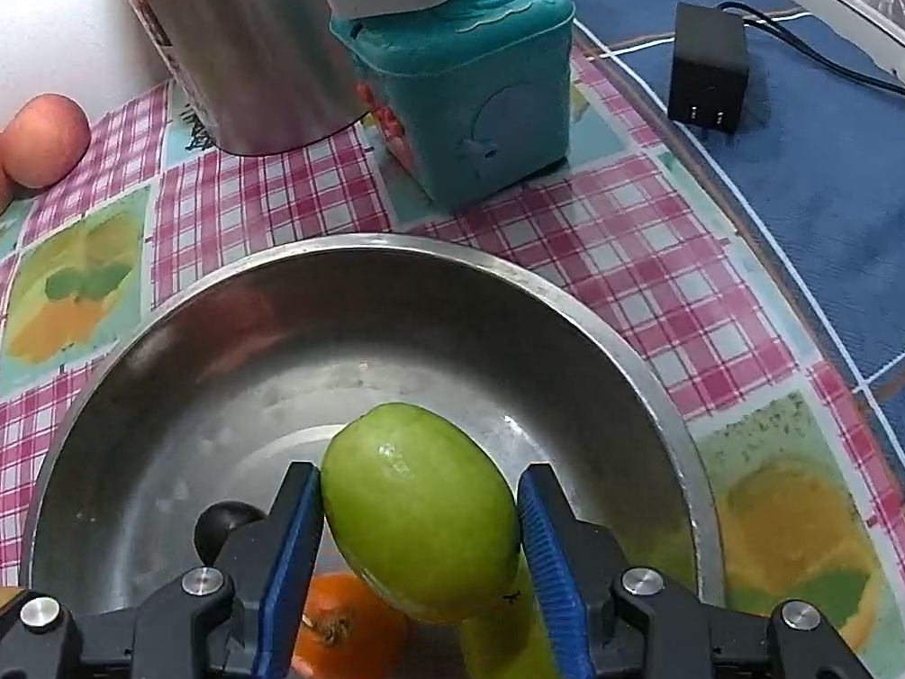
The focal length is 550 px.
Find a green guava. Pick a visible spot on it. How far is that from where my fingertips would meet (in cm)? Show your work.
Where the fingertips would meet: pixel (420, 488), depth ≈ 12.9 cm
Green guava: pixel (420, 511), depth ≈ 10.4 cm
Ahead = object depth - fingertip depth = 10.4 - 12.9 = -2.5 cm
Right of the fingertips ≈ 0.0 cm
Down from the fingertips ≈ -0.2 cm
Straight-line distance = √(ahead² + right² + down²) = √((-2.5)² + 0.0² + (-0.2)²) = 2.5 cm
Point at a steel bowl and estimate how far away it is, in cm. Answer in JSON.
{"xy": [285, 345], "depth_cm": 21.0}
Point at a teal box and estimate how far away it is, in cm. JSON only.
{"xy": [465, 80], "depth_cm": 17.5}
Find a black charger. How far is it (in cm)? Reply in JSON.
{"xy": [705, 93], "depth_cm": 21.5}
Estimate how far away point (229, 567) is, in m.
0.083
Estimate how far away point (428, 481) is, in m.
0.107
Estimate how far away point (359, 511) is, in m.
0.108
